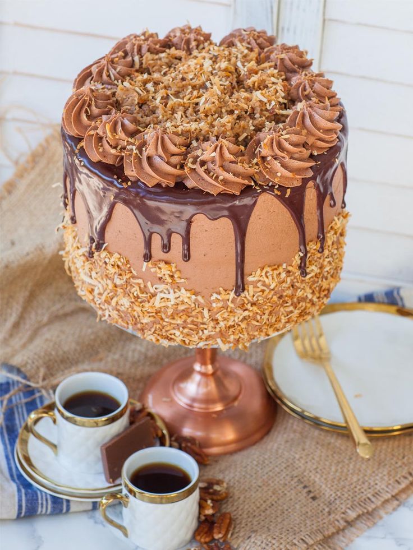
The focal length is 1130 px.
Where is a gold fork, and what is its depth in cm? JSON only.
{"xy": [322, 356], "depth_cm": 97.0}
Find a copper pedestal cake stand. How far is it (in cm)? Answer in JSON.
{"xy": [211, 401], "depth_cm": 91.6}
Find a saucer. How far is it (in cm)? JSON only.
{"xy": [54, 471], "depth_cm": 86.5}
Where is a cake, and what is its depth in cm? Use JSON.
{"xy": [203, 186], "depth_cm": 74.5}
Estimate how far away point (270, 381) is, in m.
0.942
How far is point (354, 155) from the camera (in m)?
1.046
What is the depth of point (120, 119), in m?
0.775
